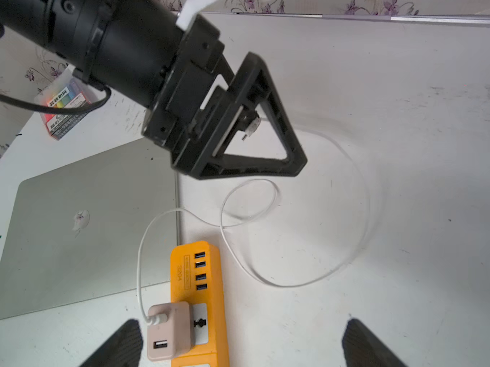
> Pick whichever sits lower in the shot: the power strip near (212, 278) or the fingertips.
The fingertips
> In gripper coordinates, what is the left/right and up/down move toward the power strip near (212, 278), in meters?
0.027 meters to the left, then 0.107 meters down
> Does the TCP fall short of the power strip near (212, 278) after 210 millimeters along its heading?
No
